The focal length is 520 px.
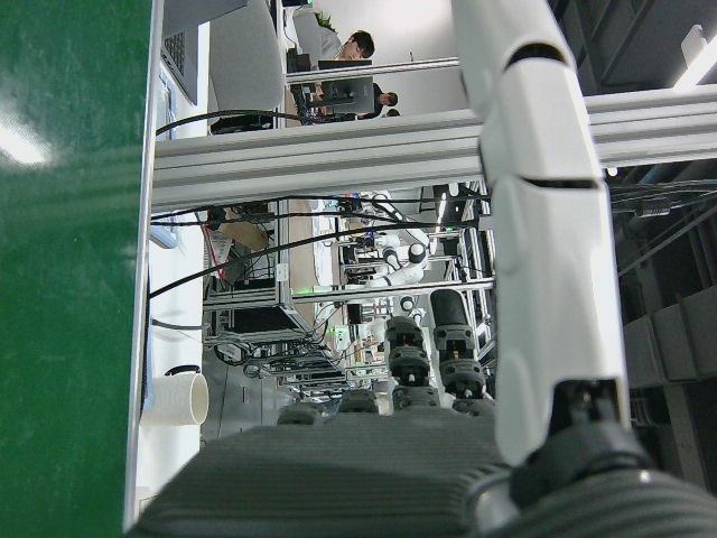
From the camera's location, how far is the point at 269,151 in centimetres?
45.9

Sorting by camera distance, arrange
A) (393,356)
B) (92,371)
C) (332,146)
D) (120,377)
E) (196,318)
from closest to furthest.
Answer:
(393,356) → (92,371) → (120,377) → (332,146) → (196,318)

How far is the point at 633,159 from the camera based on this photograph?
458 millimetres

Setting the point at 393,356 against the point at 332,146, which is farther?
the point at 332,146

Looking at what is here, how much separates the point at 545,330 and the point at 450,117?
1.394 ft

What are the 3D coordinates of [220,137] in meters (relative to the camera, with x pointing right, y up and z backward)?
(-0.125, 0.121, -0.466)

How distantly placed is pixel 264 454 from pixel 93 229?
0.735 feet

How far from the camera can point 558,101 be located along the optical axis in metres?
0.075

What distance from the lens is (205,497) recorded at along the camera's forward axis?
2.89 inches

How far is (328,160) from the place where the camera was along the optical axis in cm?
45.3

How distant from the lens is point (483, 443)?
0.087 meters

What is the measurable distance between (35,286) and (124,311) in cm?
7.4

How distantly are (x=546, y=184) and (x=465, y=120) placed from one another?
1.360ft

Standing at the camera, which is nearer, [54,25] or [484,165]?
[484,165]

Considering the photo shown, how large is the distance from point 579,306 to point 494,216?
0.019 metres

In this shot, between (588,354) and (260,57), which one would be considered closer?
(588,354)

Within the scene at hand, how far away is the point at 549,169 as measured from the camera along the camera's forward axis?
0.072 metres

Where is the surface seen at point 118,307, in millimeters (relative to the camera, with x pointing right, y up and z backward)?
(-131, -19, -281)

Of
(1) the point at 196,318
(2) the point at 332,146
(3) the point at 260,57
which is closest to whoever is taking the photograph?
(2) the point at 332,146

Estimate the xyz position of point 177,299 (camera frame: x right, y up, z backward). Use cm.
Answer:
(-35.8, -5.3, -101.9)

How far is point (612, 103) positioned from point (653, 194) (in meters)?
0.096

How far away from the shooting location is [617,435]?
0.206 feet

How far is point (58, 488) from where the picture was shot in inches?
8.58
